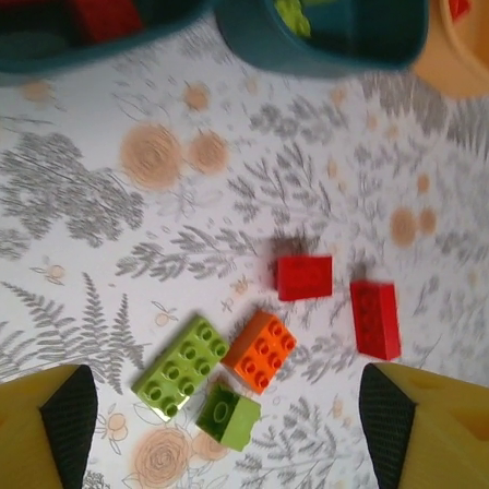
<question>With x counting up from the image's left edge, would assigning the red lego @ (374, 309)'s x to the separate orange lego @ (265, 342) by mistake give an x that is too small or too large?</question>
<answer>too large</answer>
<question>With zero at the image's left edge, would a horizontal ruler reading at the separate orange lego @ (265, 342) exceed one at the red lego @ (374, 309)?</question>
<answer>no</answer>
